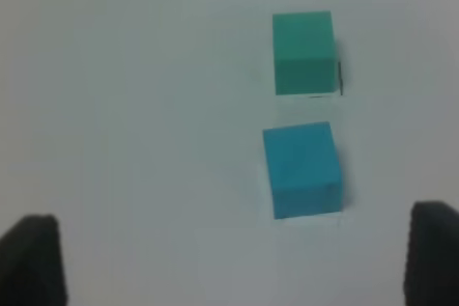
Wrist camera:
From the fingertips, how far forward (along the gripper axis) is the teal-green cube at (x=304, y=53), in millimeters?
around 286 millimeters
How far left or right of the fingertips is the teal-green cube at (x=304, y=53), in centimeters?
right 6.9 centimeters
